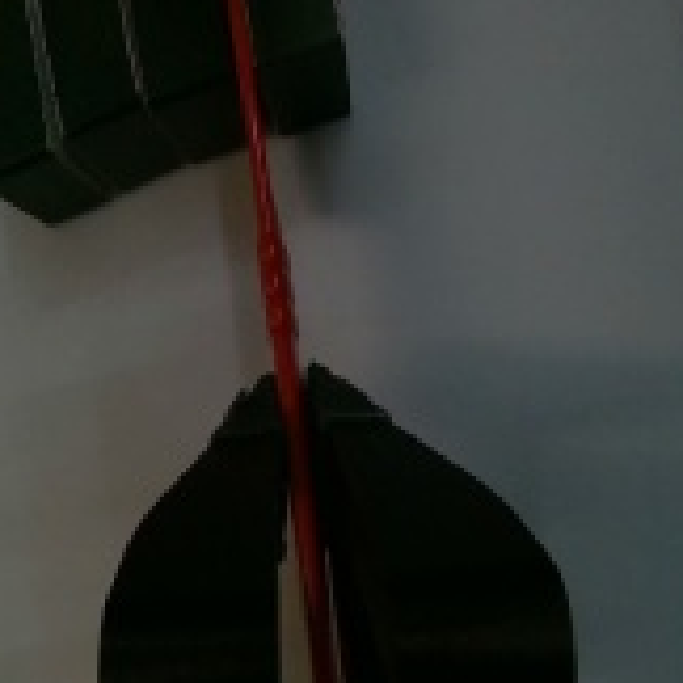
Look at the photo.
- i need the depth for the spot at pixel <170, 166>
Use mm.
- The range from the camera to the spot at pixel <170, 166> is 180mm.
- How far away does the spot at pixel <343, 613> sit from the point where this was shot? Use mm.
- The spot at pixel <343, 613> has a depth from the camera of 110mm.
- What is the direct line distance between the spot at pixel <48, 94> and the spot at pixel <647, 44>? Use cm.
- Straight-line distance, the spot at pixel <48, 94> to the spot at pixel <647, 44>: 15.2cm.
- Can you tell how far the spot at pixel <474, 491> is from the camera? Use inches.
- Measured from the camera, the spot at pixel <474, 491> is 3.7in away.
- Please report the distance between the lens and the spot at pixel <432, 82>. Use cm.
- The camera sees the spot at pixel <432, 82> at a depth of 18.3cm.
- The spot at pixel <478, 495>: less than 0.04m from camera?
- nope
